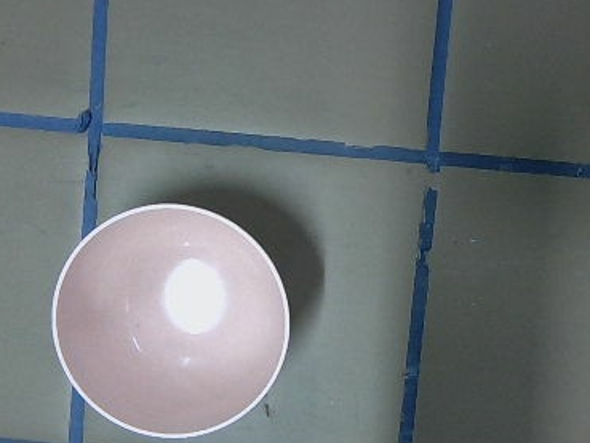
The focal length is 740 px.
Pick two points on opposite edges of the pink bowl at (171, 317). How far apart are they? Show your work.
Real size ≈ 14.7 cm
Edge pixels: (53, 321), (288, 321)
Size in the image = 288 - 53 = 235 px
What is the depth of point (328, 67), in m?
0.518
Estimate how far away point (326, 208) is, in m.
0.527
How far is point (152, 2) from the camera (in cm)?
51.5
